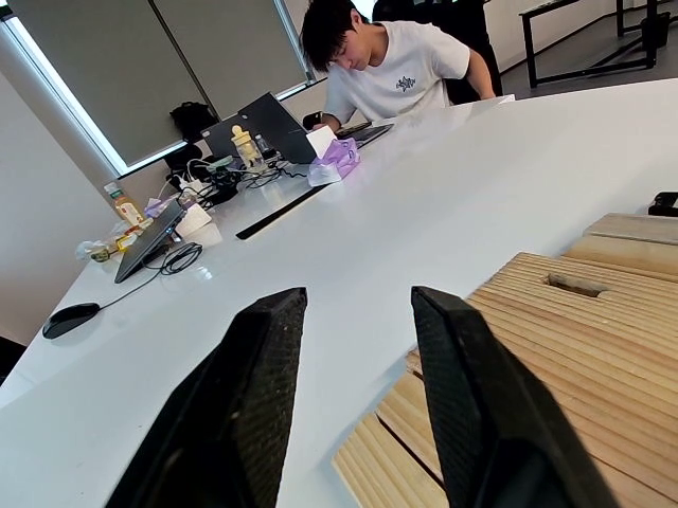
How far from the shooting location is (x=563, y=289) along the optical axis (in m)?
0.21

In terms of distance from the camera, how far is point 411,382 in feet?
0.68

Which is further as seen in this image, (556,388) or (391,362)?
(391,362)

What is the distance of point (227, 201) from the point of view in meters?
1.03

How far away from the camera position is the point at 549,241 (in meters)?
0.29

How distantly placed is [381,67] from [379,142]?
30.5cm

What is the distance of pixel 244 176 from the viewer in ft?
3.85

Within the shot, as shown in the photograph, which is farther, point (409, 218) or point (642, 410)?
point (409, 218)

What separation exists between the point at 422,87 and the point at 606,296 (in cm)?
102.2

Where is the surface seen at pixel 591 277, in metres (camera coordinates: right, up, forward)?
(0.158, -0.002, 0.210)

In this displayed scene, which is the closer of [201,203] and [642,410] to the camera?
[642,410]

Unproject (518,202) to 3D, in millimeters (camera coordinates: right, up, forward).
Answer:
(191, 81, 363)

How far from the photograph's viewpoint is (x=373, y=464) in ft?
0.58

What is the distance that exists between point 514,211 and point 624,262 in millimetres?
153

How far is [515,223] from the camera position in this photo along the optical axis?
13.17 inches

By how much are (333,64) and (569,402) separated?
1.18 meters

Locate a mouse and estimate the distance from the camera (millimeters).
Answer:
[73,319], 635 millimeters

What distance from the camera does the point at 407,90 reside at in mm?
1024
